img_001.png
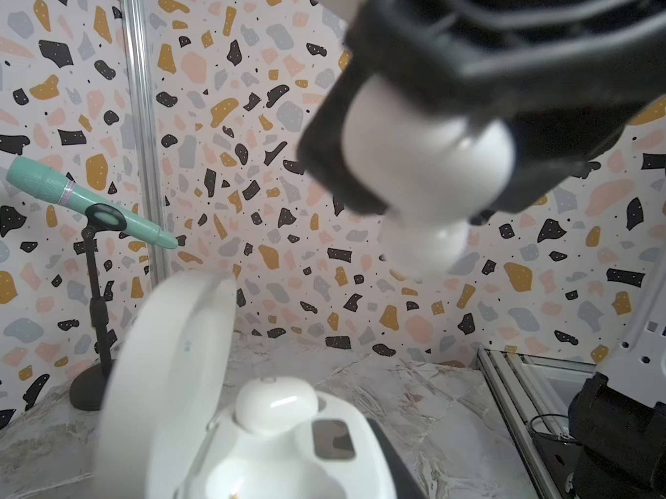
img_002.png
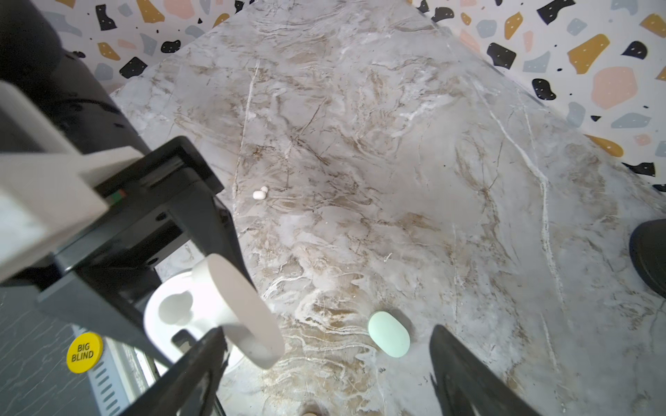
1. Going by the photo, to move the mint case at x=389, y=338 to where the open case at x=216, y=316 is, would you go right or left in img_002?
Left.
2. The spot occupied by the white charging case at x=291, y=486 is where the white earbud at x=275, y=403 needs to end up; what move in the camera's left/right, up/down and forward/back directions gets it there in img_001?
0.4cm to the right / 0.8cm down / 1.6cm back.
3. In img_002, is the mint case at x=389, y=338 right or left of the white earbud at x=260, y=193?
Right.
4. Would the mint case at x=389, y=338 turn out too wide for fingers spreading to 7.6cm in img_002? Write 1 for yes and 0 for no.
0
